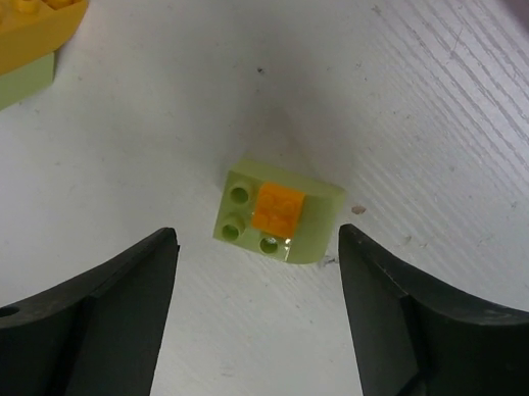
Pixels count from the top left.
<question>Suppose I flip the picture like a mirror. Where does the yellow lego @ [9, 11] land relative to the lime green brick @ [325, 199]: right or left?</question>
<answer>Right.</answer>
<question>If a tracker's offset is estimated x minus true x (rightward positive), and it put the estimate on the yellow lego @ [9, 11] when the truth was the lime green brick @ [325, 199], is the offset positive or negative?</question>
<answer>Negative.</answer>
